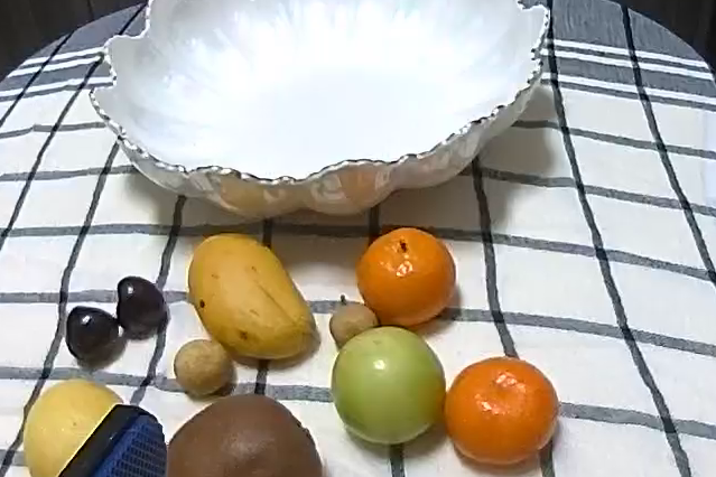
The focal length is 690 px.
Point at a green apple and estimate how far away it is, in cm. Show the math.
Position in the image: (389, 387)
Edges: (388, 326), (388, 447)
Span in the image = 447 - 326 = 121 px
Real span ~ 5.0 cm
Distance = focal length * real span / span in the image = 690 * 5.0 / 121 = 28.5 cm
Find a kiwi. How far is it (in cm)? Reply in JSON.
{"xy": [243, 466], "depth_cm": 22.8}
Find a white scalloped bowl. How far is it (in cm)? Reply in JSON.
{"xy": [325, 77], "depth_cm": 47.7}
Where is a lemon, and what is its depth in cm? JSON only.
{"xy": [67, 424], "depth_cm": 23.0}
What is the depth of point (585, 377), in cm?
30.7
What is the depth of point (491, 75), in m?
0.443
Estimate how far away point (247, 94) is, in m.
0.465
